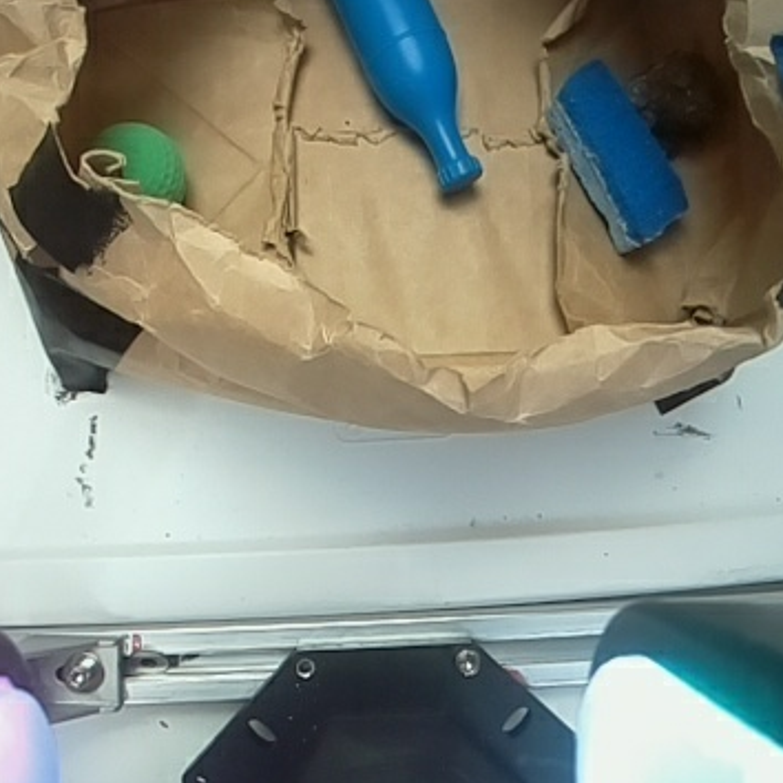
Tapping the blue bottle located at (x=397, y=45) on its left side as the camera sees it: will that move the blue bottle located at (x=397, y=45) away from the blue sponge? no
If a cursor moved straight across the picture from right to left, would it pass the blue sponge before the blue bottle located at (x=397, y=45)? yes
